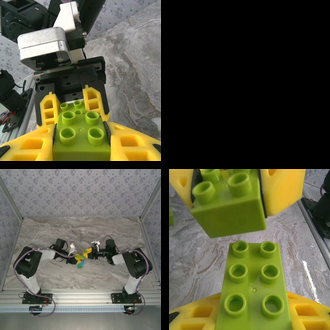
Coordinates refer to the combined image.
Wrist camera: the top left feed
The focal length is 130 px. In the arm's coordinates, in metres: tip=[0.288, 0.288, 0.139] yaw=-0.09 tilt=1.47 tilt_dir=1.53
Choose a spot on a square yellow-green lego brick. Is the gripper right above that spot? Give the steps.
Square yellow-green lego brick: pixel (81, 136)
Where the gripper would land: (80, 130)
Offset right in the picture ≈ 0.006 m
Offset up in the picture ≈ -0.013 m
Picture right, in the arm's axes = (cos(yaw), sin(yaw)) = (cos(-0.09), sin(-0.09)) = (0.996, -0.090)
Picture up, in the arm's axes = (-sin(yaw), cos(yaw)) = (0.090, 0.996)
Move = offset right · picture right + offset up · picture up = 0.006 · (0.996, -0.090) + (-0.013) · (0.090, 0.996) = (0.005, -0.013) m
New position = tip + move = (0.288, 0.288) + (0.005, -0.013) = (0.293, 0.275) m
Length of the move = √(0.005² + (-0.013)²) = 0.014 m
Lined up (within 0.02 m)? 0.014 < 0.02, so yes
